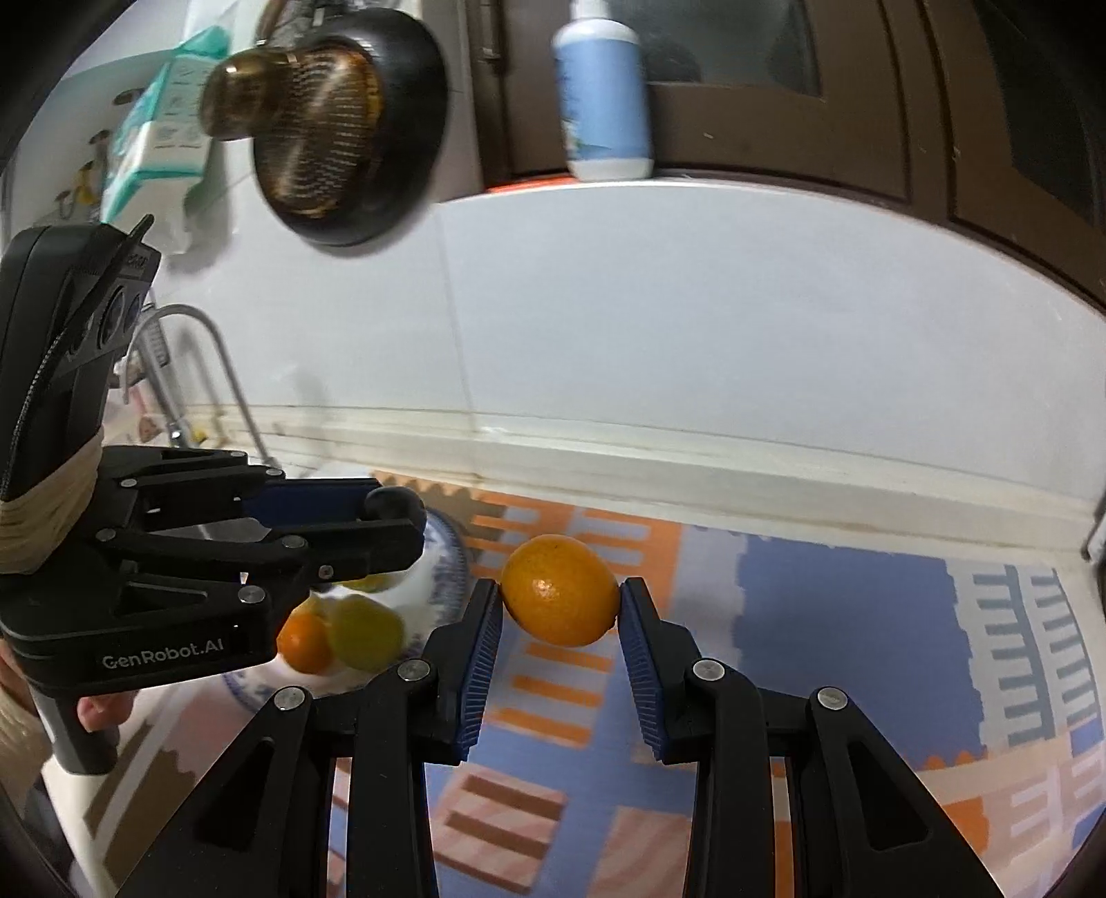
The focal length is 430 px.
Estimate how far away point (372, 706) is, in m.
0.067
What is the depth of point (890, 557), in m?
0.256
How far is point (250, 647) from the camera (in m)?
0.075
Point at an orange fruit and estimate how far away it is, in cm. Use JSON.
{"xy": [558, 587], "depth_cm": 11.1}
